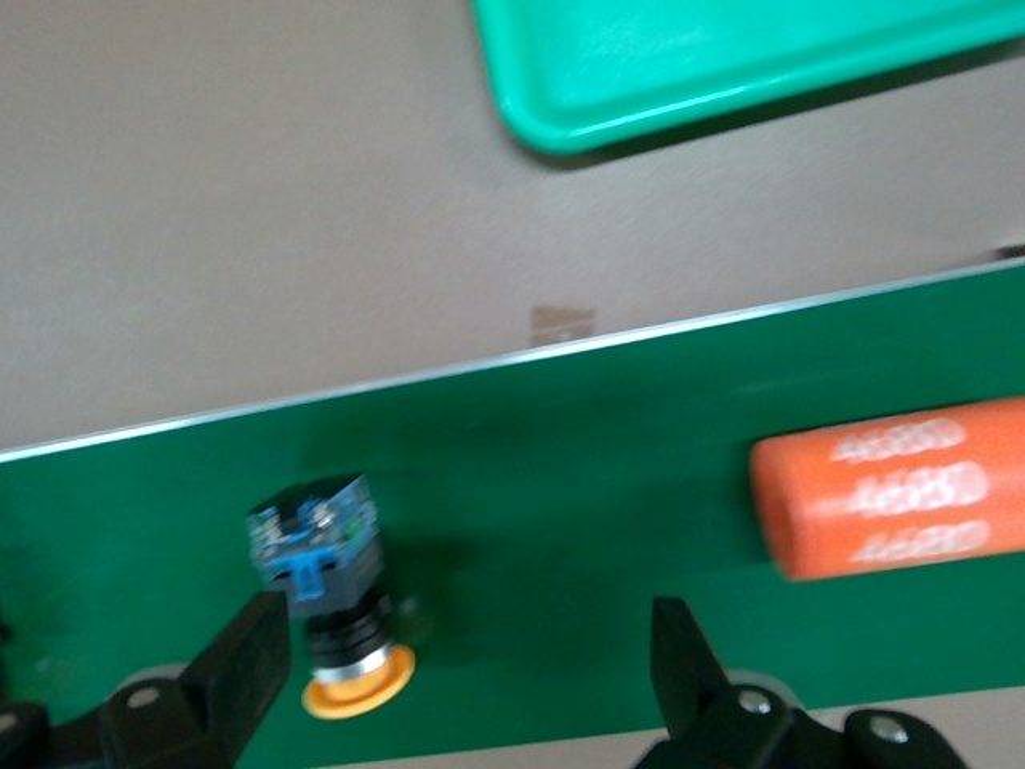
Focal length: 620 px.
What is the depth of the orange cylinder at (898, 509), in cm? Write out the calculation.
Physical span: about 4.6 cm
Edges: (885, 418), (906, 565)
Span in the image = sqrt((906 - 885)^2 + (565 - 418)^2) = 148 px
Depth = focal length * physical span / span in the image = 620 * 4.6 / 148 = 19.3 cm
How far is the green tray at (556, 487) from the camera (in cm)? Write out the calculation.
Physical span: about 14.7 cm
Edges: (502, 359), (546, 739)
Span in the image = sqrt((546 - 502)^2 + (739 - 359)^2) = 383 px
Depth = focal length * physical span / span in the image = 620 * 14.7 / 383 = 23.8 cm
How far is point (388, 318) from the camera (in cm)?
29.1
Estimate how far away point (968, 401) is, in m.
0.206
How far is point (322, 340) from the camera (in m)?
0.295
